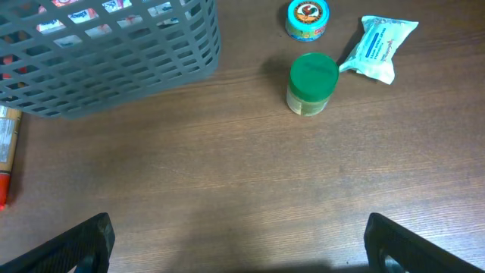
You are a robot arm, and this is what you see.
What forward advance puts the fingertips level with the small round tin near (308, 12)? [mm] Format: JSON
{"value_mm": 408}

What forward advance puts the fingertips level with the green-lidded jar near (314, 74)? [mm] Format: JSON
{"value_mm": 271}

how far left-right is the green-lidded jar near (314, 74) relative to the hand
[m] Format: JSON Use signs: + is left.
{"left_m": -0.100}

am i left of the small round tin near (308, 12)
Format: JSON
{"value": true}

